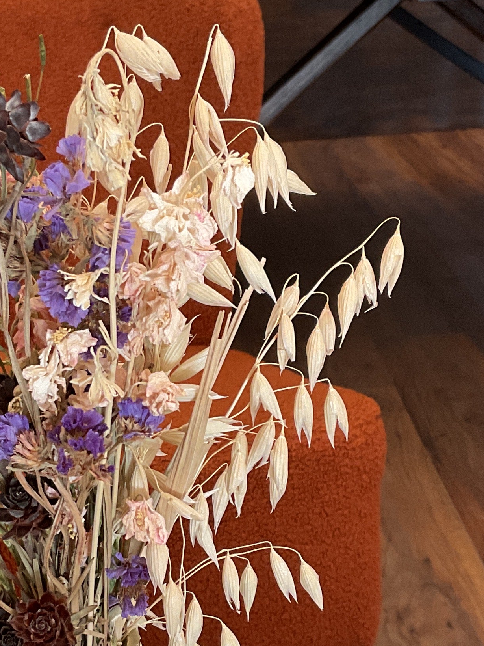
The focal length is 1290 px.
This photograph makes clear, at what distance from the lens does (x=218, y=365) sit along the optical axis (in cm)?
49

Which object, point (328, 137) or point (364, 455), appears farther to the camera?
point (328, 137)

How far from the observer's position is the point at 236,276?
6.83ft

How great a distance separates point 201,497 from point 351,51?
4419mm

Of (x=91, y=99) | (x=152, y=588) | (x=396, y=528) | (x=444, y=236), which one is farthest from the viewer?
(x=444, y=236)

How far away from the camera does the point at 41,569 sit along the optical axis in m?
0.49

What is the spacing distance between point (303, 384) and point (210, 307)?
1019 mm

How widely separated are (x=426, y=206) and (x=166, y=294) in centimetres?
340

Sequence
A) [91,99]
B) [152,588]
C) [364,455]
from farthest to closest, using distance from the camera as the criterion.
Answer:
[364,455]
[152,588]
[91,99]

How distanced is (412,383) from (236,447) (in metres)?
2.01

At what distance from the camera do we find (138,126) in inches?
18.2

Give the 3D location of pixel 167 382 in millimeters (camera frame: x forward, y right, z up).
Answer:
(443, -26, -21)

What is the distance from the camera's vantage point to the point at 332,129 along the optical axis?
15.8 feet

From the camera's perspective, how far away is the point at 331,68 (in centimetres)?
481

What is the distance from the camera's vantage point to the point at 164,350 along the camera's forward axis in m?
0.48

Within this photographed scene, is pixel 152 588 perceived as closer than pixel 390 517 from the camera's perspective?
Yes

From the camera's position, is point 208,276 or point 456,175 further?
point 456,175

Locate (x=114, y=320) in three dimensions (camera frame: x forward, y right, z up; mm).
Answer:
(422, -42, 1)

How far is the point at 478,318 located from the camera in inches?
112

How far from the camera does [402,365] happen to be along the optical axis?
256 cm

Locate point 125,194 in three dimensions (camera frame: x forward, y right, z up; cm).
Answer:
(46, -4, 4)

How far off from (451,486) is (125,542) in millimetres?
1557

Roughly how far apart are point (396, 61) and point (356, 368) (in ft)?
7.98
